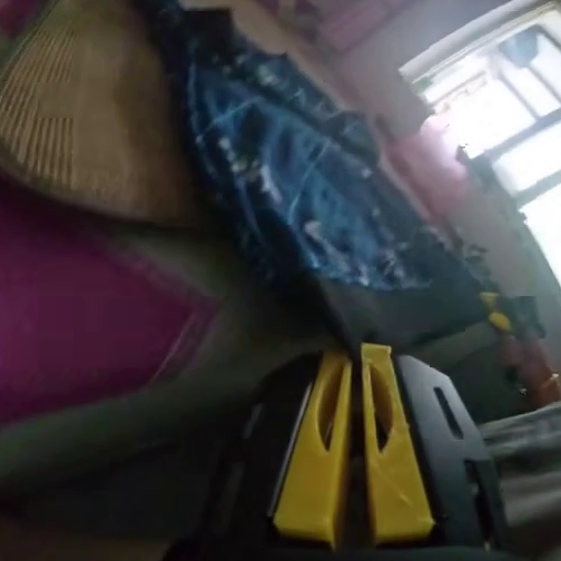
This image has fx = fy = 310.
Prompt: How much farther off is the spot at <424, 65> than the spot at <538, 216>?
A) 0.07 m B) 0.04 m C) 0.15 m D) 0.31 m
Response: D

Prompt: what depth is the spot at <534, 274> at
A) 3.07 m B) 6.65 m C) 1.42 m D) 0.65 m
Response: C

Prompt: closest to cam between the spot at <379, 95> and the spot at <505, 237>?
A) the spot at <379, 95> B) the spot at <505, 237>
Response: B

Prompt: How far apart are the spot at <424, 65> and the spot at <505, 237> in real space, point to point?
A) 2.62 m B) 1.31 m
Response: B

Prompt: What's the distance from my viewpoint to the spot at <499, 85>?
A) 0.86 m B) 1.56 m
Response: B

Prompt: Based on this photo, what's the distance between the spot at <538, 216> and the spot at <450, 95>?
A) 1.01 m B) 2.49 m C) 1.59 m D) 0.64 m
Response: A

